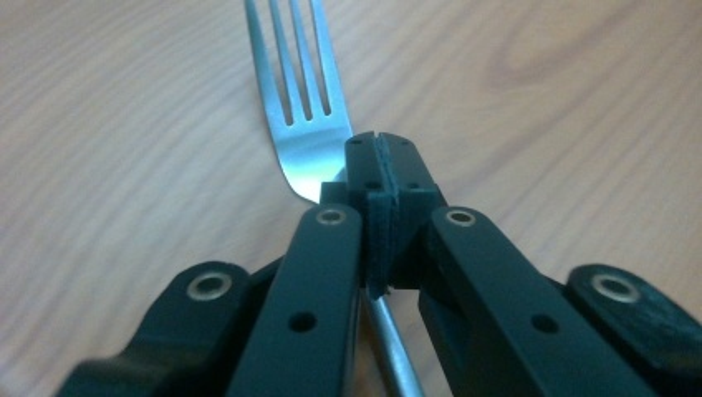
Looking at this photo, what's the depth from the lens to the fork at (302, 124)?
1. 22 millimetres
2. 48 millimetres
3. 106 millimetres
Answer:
3
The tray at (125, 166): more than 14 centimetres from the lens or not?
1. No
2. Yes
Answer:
1
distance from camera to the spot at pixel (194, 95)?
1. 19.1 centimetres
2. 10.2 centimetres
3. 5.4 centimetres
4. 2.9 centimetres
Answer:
2
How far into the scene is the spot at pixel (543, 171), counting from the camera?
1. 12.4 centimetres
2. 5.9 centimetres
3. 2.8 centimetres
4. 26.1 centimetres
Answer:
1
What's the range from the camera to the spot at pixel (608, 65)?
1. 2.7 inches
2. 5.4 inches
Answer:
2
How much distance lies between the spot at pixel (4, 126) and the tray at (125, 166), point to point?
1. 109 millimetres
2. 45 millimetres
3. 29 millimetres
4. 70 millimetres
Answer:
3
